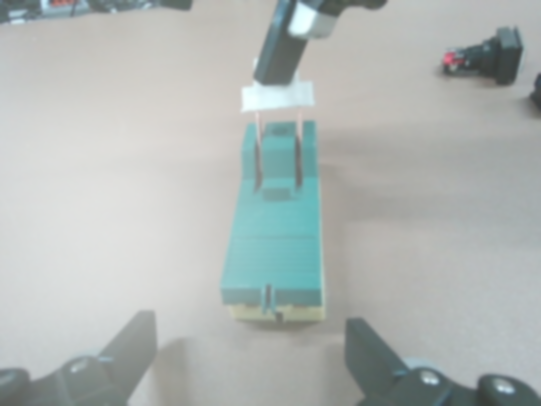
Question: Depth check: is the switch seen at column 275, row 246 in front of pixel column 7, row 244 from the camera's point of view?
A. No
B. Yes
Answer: B.

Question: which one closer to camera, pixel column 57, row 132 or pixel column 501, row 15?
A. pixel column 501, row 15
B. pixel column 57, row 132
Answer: B.

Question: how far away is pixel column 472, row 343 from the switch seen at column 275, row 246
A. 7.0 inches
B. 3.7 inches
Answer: B.

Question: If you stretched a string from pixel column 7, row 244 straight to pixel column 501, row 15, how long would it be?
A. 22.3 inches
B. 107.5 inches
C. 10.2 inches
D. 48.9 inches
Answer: A.

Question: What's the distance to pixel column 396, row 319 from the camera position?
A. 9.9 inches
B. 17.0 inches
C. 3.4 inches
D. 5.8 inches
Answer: D.

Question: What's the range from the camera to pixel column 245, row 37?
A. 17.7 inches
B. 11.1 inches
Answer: A.

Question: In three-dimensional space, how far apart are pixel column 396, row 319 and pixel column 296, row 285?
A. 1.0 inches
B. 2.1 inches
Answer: B.

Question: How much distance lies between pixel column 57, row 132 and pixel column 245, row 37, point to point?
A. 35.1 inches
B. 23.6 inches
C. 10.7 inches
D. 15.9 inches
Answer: C.

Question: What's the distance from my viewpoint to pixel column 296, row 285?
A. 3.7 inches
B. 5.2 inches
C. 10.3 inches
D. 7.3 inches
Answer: B.

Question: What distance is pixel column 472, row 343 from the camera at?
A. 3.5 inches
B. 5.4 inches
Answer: B.

